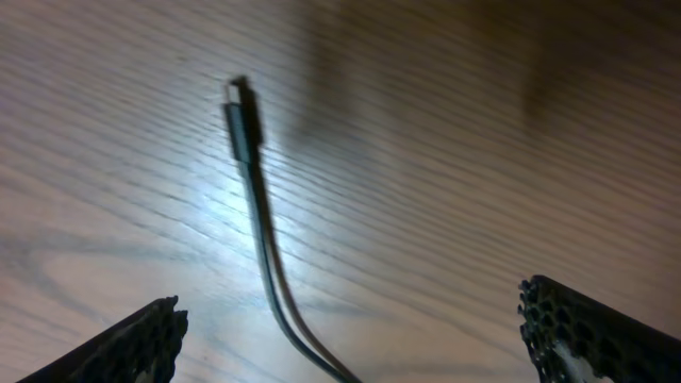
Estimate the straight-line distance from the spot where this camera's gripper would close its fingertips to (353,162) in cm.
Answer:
6.7

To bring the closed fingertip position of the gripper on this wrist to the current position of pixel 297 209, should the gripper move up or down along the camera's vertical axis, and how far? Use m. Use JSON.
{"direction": "up", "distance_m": 0.026}

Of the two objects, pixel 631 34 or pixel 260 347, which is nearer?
pixel 631 34

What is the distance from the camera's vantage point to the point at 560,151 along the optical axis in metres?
0.136

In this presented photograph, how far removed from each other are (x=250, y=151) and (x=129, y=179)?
0.058 m

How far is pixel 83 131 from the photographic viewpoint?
142mm

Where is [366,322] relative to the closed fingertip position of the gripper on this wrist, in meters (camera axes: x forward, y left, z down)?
(0.082, -0.015, 0.034)

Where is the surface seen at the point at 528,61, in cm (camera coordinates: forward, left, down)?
(12.4, -6.9, -4.7)

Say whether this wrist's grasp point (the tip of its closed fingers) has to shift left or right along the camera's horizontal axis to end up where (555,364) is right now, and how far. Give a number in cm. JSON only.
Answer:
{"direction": "right", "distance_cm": 4.5}

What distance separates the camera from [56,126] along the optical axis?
0.465ft

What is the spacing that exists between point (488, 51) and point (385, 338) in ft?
0.471

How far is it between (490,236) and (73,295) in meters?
0.211

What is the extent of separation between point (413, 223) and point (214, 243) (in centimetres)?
9.3

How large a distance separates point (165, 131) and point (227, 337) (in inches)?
4.49

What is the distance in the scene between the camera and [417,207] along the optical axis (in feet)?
0.490

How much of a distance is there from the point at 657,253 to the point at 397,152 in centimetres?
12.7

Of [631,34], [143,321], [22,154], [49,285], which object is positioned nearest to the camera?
[143,321]

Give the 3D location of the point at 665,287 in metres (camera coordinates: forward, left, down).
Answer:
(0.160, -0.154, 0.046)

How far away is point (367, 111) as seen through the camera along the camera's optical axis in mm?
133

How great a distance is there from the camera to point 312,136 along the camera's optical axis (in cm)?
13.9

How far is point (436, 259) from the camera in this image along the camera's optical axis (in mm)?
160

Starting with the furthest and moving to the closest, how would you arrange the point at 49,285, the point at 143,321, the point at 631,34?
the point at 49,285
the point at 631,34
the point at 143,321

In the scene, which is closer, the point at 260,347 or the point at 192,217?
the point at 192,217

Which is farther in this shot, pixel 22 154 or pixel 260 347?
pixel 260 347

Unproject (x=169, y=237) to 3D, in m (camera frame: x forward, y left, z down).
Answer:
(0.162, 0.079, 0.023)

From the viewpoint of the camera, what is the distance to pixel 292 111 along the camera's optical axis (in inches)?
5.31

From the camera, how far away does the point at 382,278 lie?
6.51 inches
